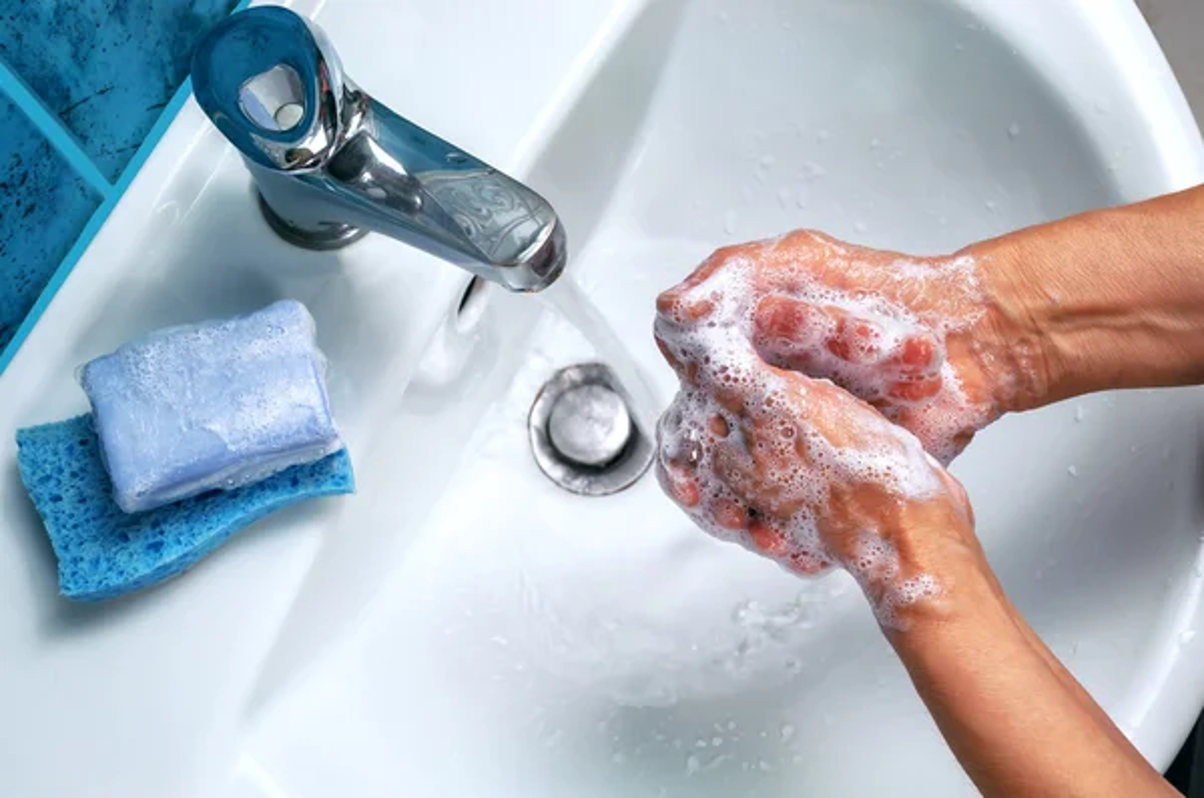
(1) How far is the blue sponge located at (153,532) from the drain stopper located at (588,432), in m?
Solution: They're about 0.236 m apart.
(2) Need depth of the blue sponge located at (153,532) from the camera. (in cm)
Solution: 62.8 cm.
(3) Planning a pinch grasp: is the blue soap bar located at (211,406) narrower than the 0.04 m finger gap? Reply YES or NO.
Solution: NO.
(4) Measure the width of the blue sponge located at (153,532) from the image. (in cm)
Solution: Looks like 6.5 cm.
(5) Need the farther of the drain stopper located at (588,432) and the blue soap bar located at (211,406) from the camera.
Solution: The drain stopper is farther.
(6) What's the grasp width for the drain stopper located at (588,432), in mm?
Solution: Roughly 61 mm.
